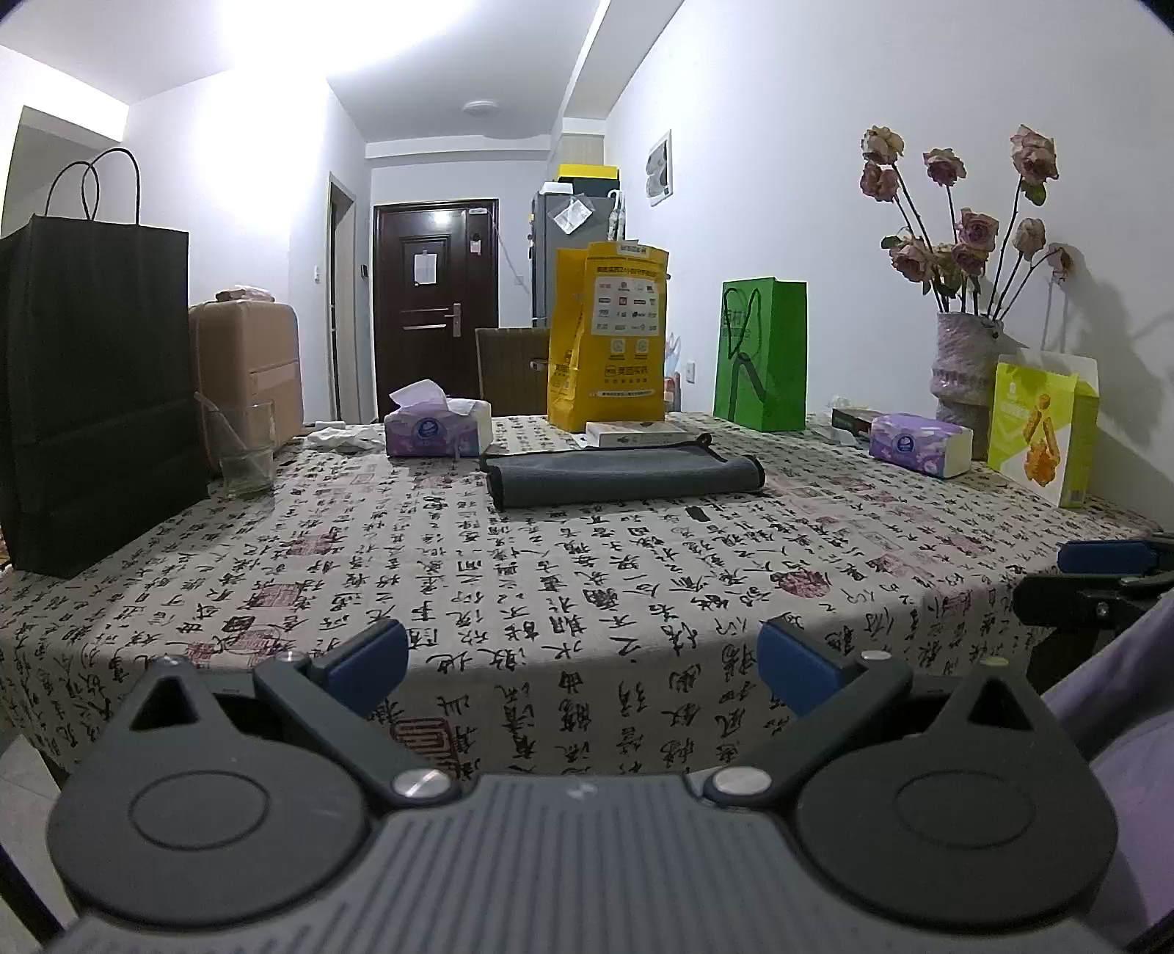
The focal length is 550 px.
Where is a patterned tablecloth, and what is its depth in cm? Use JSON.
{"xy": [513, 579], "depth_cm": 38.5}
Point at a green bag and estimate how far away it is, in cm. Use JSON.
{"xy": [763, 352], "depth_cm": 88.8}
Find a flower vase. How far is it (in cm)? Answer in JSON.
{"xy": [964, 366], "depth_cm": 71.0}
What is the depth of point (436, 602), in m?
0.347
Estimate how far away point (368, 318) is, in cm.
453.4
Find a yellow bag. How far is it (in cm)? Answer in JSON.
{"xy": [608, 338], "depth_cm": 83.5}
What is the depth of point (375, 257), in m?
4.472
